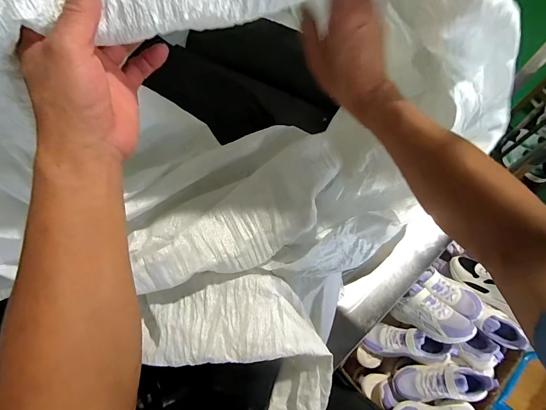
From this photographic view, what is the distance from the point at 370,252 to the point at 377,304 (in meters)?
0.138

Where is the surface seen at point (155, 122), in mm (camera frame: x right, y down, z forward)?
(-153, -106, 406)

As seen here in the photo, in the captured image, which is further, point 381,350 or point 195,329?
point 381,350

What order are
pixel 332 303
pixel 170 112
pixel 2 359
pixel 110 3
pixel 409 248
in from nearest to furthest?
pixel 2 359 → pixel 110 3 → pixel 170 112 → pixel 332 303 → pixel 409 248

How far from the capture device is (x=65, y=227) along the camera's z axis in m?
0.207

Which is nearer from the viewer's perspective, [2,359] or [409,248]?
[2,359]

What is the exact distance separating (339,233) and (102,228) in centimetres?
30.2

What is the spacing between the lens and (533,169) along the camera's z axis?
131.8 centimetres

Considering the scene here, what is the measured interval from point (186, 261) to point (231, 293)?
0.078 meters

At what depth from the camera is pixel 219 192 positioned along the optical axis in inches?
17.24

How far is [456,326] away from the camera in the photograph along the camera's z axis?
0.730m

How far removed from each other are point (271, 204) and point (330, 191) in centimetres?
11.0

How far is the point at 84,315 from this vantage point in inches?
7.68

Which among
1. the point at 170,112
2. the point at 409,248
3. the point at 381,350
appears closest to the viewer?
the point at 170,112

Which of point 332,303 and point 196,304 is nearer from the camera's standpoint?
point 196,304

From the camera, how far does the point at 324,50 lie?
31.0 centimetres

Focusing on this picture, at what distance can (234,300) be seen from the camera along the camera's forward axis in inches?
15.82

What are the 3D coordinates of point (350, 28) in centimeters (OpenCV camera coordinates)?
(7.4, -16.7, 29.2)

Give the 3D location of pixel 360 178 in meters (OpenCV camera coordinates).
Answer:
(0.130, -0.038, 0.438)

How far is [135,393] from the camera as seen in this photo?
216 millimetres

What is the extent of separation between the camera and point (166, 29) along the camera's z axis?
25.4 cm

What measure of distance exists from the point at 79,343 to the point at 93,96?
0.167m

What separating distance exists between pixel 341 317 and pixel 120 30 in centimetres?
49.6
